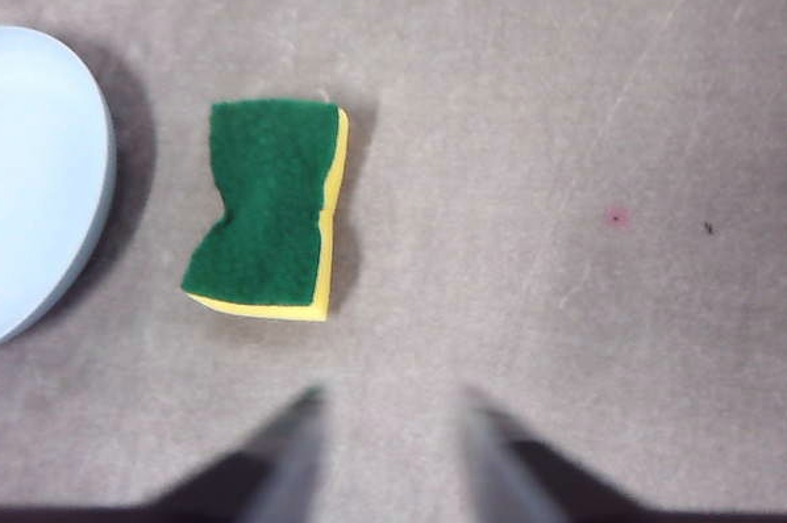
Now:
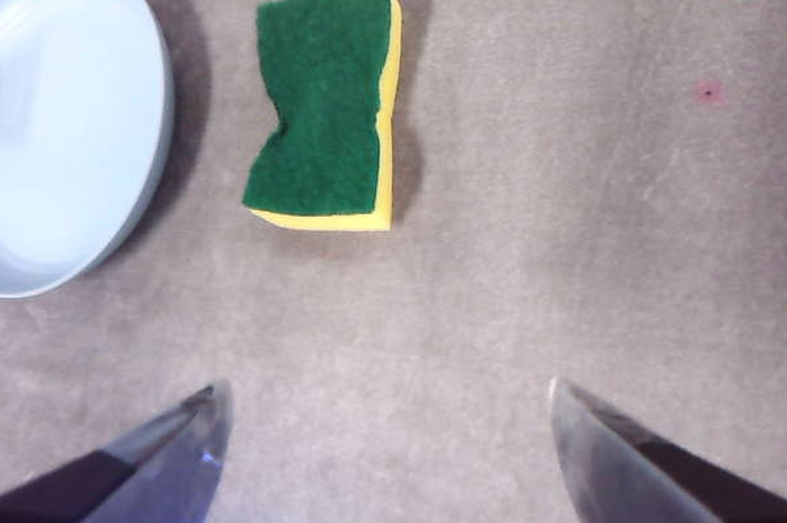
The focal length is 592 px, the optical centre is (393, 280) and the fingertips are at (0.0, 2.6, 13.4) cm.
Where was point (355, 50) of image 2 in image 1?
[303, 154]
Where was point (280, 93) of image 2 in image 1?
[228, 186]
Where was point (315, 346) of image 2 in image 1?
[242, 432]
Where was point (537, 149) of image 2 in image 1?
[466, 255]
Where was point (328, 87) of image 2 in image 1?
[275, 185]
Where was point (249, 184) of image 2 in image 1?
[189, 270]
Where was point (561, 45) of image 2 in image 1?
[490, 165]
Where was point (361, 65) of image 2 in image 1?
[308, 168]
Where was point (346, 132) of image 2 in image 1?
[289, 228]
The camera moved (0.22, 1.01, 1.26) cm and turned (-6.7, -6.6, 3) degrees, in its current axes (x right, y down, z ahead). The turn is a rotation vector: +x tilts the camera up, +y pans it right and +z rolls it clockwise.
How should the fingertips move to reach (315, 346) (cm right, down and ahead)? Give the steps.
Same point in image 1: (242, 432)
Lens distortion: small
Without the rotation = (242, 432) rotated by (6.7, 6.6, -3) degrees = (321, 363)
Parallax in y = 363 - 346 = 17 px
Pixels from centre = 363 - 280 = 83 px
Depth = (focal length × move down - pixels from centre × move ahead) / parallax = (592 × 1.01 - 83 × 1.26) / 17 = (597.92 - 104.58) / 17 = 493.34 / 17 = 29.0 cm
Right of the camera = (x - centre x) × depth / focal length = (315 - 393) × 29.0 / 592 = -3.8 cm
Down from the camera = (y - centre y) × depth / focal length = (346 - 280) × 29.0 / 592 = 3.2 cm
Offset = (right, down, depth) - fingertips = (-3.8, 3.2, 29.0) - (0.0, 2.6, 13.4) = (-3.8, 0.6, 15.6) cm
Between the fingers? no
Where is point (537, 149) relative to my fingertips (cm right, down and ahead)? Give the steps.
Same point in image 1: (466, 255)
Lens distortion: small
Without the rotation = (466, 255) rotated by (6.7, 6.6, -3) degrees = (535, 178)
Parallax in y = 178 - 149 = 29 px
Pixels from centre = 178 - 280 = -102 px
Depth = (focal length × move down - pixels from centre × move ahead) / parallax = (592 × 1.01 - (-102) × 1.26) / 29 = (597.92 - (-128.52)) / 29 = 726.44 / 29 = 25.0 cm
Right of the camera = (x - centre x) × depth / focal length = (537 - 393) × 25.0 / 592 = 6.1 cm
Down from the camera = (y - centre y) × depth / focal length = (149 - 280) × 25.0 / 592 = -5.5 cm
Offset = (right, down, depth) - fingertips = (6.1, -5.5, 25.0) - (0.0, 2.6, 13.4) = (6.1, -8.1, 11.6) cm
Between the fingers? no
